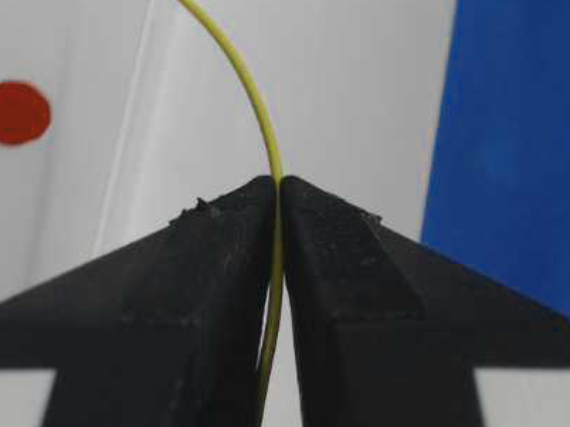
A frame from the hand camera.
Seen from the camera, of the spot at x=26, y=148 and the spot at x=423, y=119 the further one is the spot at x=423, y=119.
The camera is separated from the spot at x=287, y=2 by 250 millimeters.
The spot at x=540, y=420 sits 67 millimeters from the camera.
